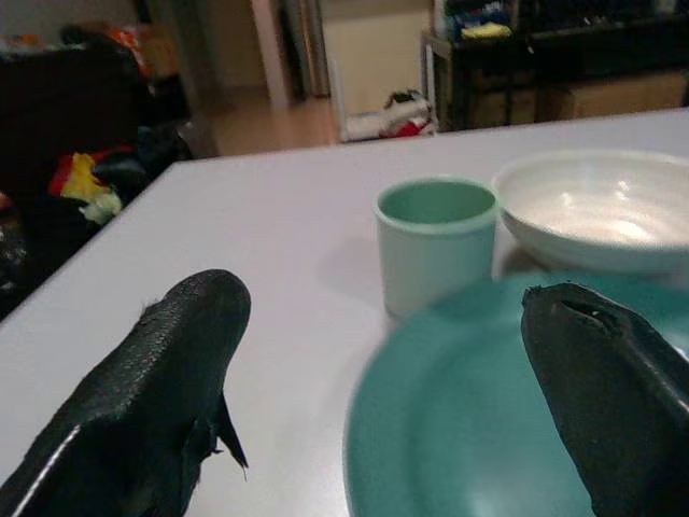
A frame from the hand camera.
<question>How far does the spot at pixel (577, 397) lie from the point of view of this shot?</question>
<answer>0.081 m.</answer>
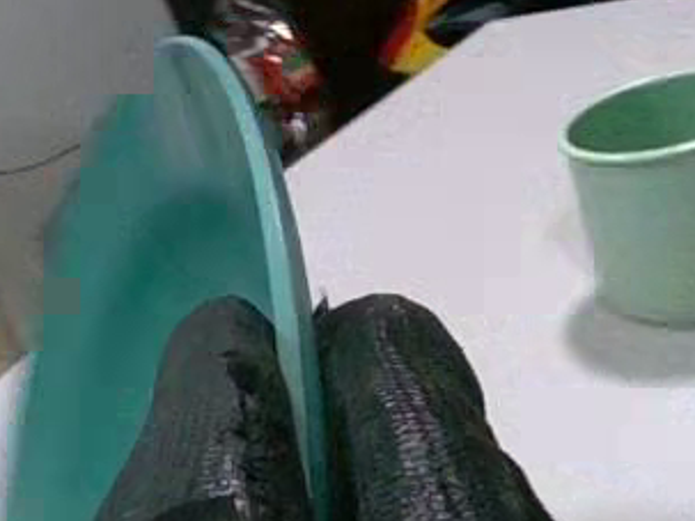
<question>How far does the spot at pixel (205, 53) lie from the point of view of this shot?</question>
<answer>0.140 m.</answer>
